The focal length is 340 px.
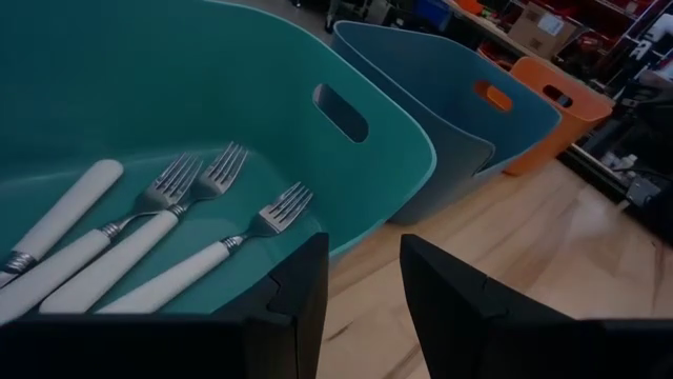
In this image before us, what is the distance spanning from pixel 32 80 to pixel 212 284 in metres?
0.151

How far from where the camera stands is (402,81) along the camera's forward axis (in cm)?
45.3

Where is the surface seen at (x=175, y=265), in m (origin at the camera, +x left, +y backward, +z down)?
(0.098, -0.204, 0.044)

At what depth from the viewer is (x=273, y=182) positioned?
295 millimetres

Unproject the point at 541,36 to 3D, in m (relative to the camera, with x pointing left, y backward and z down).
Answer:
(-1.393, -2.319, -1.073)

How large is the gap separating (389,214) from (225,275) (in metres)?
0.115

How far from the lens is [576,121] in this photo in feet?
1.438

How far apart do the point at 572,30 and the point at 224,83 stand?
2.767 m

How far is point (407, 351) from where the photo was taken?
0.232m

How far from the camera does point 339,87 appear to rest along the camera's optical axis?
0.812ft

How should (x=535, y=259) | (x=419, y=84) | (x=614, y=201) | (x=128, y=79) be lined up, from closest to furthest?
(x=128, y=79), (x=535, y=259), (x=419, y=84), (x=614, y=201)

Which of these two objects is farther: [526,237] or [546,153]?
[546,153]

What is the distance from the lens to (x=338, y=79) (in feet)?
0.811

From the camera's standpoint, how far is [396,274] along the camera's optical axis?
0.280 metres

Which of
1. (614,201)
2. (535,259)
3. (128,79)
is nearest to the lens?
(128,79)

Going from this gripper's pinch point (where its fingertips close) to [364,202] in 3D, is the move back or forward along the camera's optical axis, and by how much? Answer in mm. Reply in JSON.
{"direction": "forward", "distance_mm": 130}

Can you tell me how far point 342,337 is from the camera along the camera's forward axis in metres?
0.221

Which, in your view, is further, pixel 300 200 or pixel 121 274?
pixel 300 200

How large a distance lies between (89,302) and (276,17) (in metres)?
0.219

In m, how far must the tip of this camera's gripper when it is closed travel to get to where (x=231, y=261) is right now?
0.147

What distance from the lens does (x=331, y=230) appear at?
266mm

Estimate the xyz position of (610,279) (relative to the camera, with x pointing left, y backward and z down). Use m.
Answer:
(-0.327, -0.405, 0.105)

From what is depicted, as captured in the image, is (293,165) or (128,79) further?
(293,165)

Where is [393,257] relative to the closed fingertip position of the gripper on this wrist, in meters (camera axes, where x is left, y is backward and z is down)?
(-0.037, -0.182, 0.037)

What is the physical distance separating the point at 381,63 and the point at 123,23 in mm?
270

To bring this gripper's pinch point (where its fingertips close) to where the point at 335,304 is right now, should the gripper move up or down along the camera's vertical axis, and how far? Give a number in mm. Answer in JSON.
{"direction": "down", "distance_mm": 59}

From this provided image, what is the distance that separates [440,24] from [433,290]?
10.928ft
